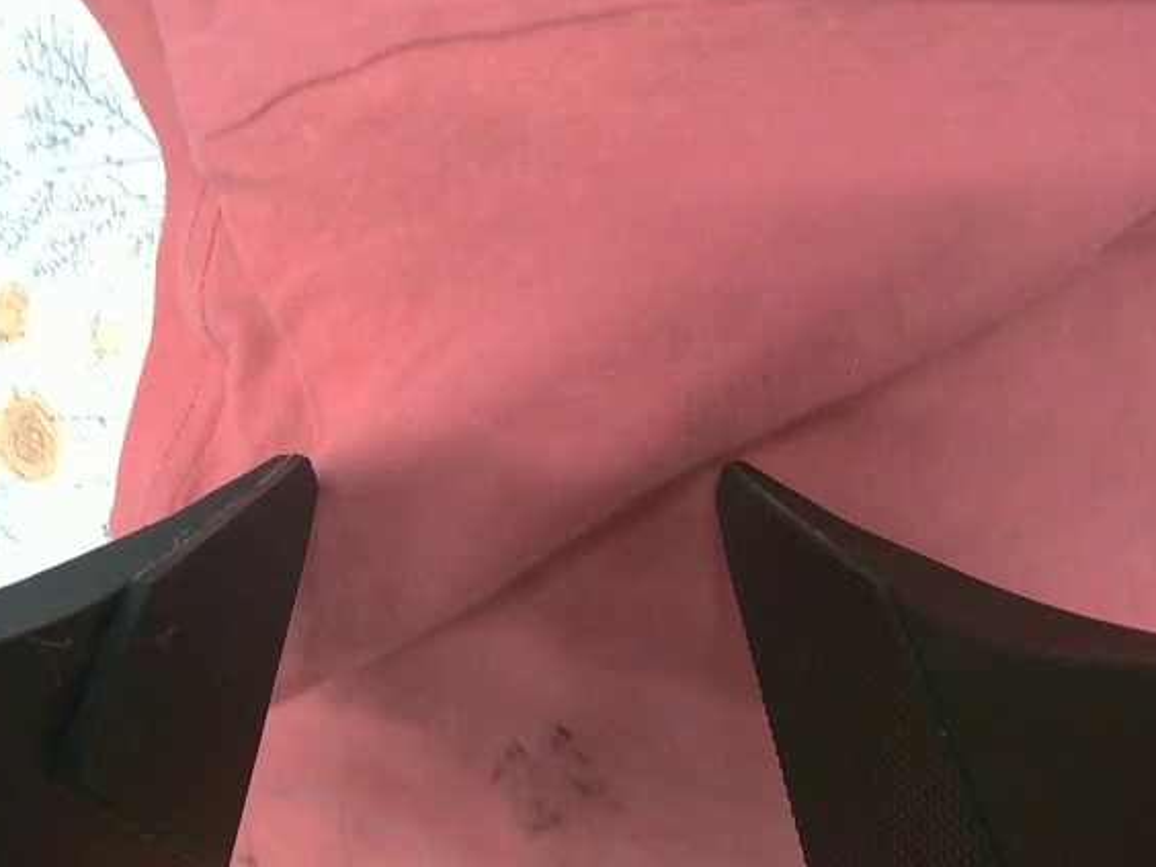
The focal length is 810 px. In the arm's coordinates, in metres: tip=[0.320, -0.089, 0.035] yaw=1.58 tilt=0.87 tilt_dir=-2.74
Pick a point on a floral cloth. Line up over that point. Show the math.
Floral cloth: pixel (21, 175)
Going straight down, the gripper lands at: (509, 479)
Error right in the image: about -0.170 m
Error up in the image: about 0.072 m
Image right, in the arm's axes = (cos(yaw), sin(yaw)) = (cos(1.58), sin(1.58)) = (-0.009, 1.000)
Image up, in the arm's axes = (-sin(yaw), cos(yaw)) = (-1.000, -0.009)
Move = error right * image right + error up * image up = -0.170 * (-0.009, 1.000) + 0.072 * (-1.000, -0.009) = (-0.070, -0.171) m
Target = tip + move = (0.320, -0.089) + (-0.070, -0.171) = (0.250, -0.260) m
Length of the move = sqrt((-0.070)^2 + (-0.171)^2) = 0.185 m
Already lined up (within 0.02 m)? 0.185 >= 0.02, so no
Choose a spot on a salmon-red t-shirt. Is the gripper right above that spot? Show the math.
Salmon-red t-shirt: pixel (585, 191)
Going straight down, the gripper lands at: (509, 479)
Error right in the image: about 0.008 m
Error up in the image: about 0.054 m
Image right, in the arm's axes = (cos(yaw), sin(yaw)) = (cos(1.58), sin(1.58)) = (-0.009, 1.000)
Image up, in the arm's axes = (-sin(yaw), cos(yaw)) = (-1.000, -0.009)
Move = error right * image right + error up * image up = 0.008 * (-0.009, 1.000) + 0.054 * (-1.000, -0.009) = (-0.054, 0.008) m
Target = tip + move = (0.320, -0.089) + (-0.054, 0.008) = (0.266, -0.081) m
Length of the move = sqrt((-0.054)^2 + 0.008^2) = 0.055 m
Lined up (within 0.02 m)? 0.055 >= 0.02, so no
